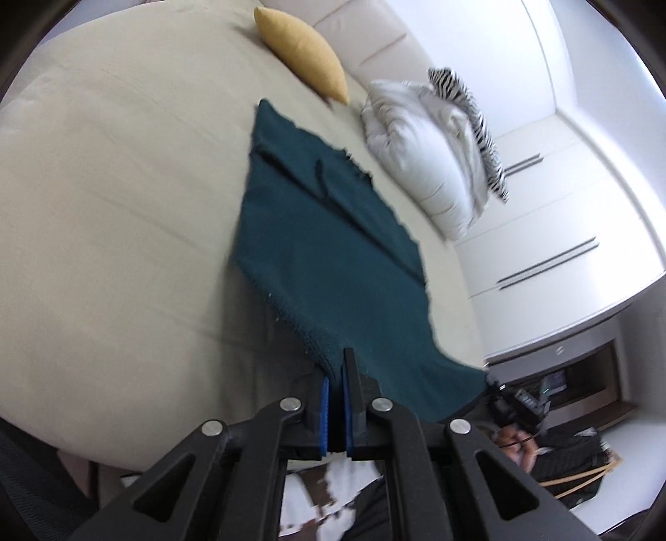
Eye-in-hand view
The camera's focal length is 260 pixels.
Say the depth of the spot at pixel <139, 368>.

11.5 centimetres

Is the spot at pixel <432, 285> less than 30 centimetres out from the lens? (yes/no)

no

How far does the camera sit from the spot at pixel <496, 256>?

167.2 centimetres

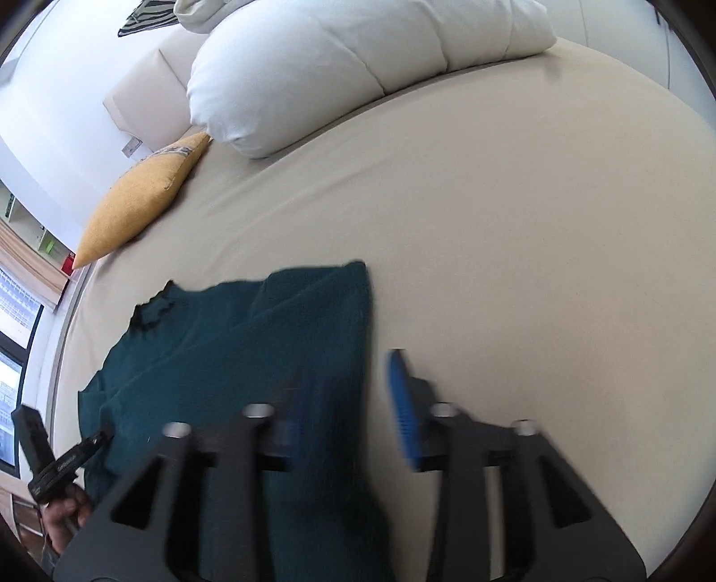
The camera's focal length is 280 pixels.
Say the depth of the spot at pixel <518, 168>.

19.2 centimetres

Is the spot at pixel <559, 167> less than 8.7 centimetres out from the lens? (yes/no)

no

How far does the camera sit from the spot at pixel <424, 130>?

26.6 centimetres

